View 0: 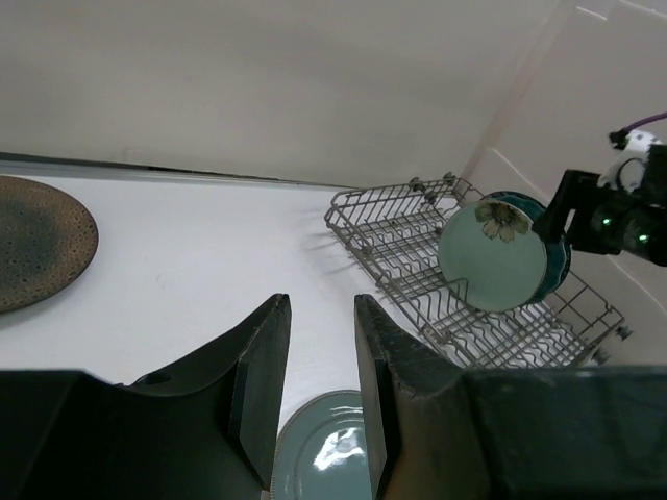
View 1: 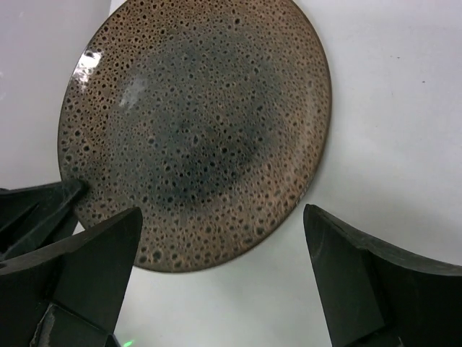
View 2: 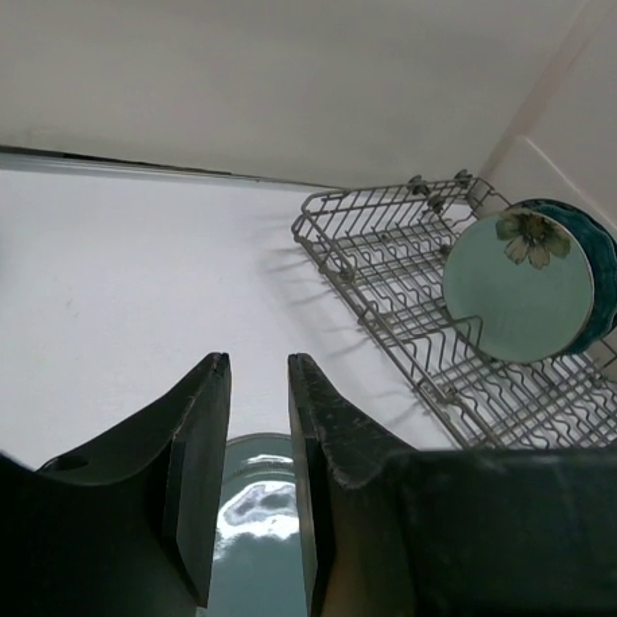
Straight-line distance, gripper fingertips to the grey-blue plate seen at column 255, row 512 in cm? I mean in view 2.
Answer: 36.1
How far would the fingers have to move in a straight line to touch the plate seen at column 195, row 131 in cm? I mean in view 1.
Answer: 9.6
